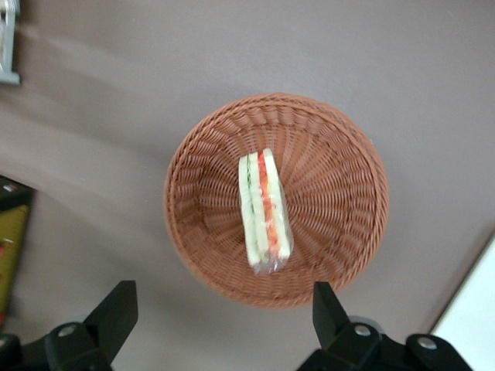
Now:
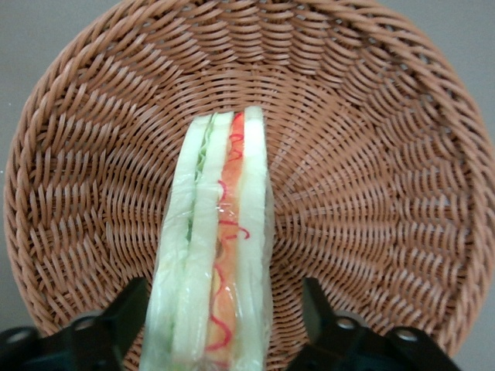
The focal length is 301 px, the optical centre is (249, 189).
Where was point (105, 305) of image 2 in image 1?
[213, 255]
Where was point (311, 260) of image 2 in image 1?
[309, 213]
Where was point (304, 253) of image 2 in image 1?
[305, 210]
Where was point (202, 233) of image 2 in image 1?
[257, 209]
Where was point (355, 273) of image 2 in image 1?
[332, 216]
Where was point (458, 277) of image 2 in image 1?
[374, 208]
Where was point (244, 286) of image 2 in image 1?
[277, 224]
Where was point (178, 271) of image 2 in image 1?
[252, 224]
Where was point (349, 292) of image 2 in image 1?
[331, 226]
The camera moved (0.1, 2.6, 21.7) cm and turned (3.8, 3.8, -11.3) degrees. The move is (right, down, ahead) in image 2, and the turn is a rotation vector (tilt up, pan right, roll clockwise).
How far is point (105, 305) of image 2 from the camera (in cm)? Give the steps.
Same point in image 1: (213, 255)
Lens distortion: small
With the camera's turn undone = (213, 255) rotated by (-3.8, -3.8, 11.3) degrees = (177, 266)
Disparity in x = 177 - 105 = 72 px
Pixels from centre = 177 - 249 = -72 px
Depth = (focal length * move right - pixels from centre * move ahead) / disparity = (301 * 0.1 - (-72) * 21.7) / 72 = (30.1 - (-1562.4)) / 72 = 1592.5 / 72 = 22.1 cm
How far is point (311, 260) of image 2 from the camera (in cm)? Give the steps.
Same point in image 1: (309, 213)
Lens distortion: small
With the camera's turn undone = (309, 213) rotated by (-3.8, -3.8, 11.3) degrees = (281, 242)
Disparity in x = 281 - 311 = -30 px
Pixels from centre = 281 - 249 = 32 px
Depth = (focal length * move right - pixels from centre * move ahead) / disparity = (301 * 0.1 - 32 * 21.7) / (-30) = (30.1 - 694.4) / (-30) = -664.3 / (-30) = 22.1 cm
